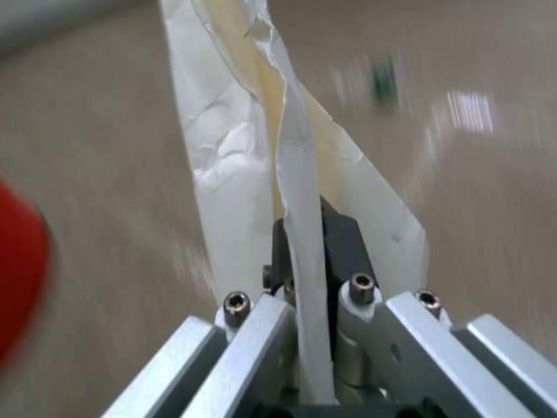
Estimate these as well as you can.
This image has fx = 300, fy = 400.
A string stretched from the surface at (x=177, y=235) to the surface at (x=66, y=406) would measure 258 mm.
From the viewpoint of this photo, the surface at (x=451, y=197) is 541 mm away.
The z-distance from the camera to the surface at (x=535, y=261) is 438 mm.
